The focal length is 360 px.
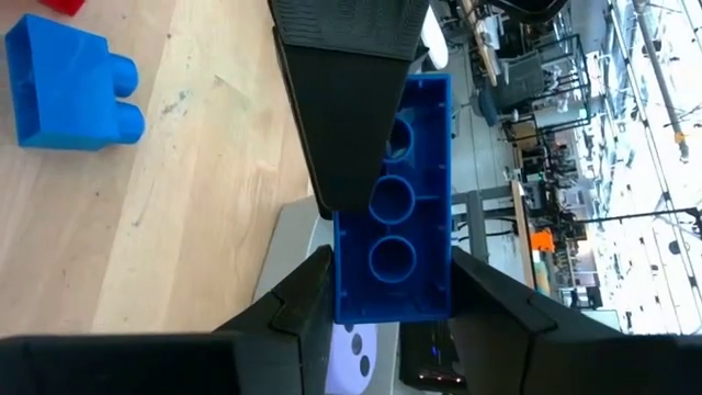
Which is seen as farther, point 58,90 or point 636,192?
point 636,192

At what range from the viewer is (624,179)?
4028 millimetres

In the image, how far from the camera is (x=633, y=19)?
13.541 ft

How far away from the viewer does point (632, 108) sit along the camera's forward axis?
4.071 metres

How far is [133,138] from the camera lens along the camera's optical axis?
225 millimetres

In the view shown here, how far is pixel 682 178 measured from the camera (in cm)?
361.7

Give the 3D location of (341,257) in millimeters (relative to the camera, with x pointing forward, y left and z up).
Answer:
(93, 3, -15)

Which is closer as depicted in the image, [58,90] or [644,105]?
[58,90]

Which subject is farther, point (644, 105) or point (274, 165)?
point (644, 105)

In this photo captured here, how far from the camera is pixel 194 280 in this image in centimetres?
27.3

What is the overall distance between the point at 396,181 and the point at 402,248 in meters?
0.018

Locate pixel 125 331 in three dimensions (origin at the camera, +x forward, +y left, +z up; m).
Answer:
(0.225, 0.146, -0.085)

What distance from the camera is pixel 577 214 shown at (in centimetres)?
431.0

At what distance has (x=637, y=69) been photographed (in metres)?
4.063

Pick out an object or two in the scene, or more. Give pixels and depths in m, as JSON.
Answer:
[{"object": "hollow underside", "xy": [393, 203], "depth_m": 0.093}]

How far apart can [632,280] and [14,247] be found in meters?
4.916

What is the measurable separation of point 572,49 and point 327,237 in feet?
16.513

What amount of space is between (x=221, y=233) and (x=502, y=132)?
557.5 centimetres
